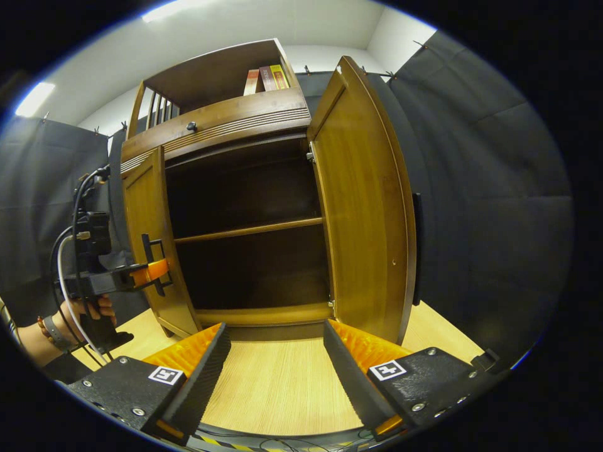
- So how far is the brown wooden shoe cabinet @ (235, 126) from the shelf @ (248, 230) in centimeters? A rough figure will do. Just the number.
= 29
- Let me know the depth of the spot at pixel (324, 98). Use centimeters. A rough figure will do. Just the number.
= 23
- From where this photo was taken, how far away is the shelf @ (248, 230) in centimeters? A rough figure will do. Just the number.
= 44
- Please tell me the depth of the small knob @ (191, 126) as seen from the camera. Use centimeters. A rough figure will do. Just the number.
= 39
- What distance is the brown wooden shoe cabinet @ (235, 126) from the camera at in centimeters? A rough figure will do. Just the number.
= 41
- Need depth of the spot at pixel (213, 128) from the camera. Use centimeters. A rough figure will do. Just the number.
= 41
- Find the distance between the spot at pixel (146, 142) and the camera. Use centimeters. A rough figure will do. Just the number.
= 41
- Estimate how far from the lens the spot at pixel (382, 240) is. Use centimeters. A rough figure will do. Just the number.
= 18
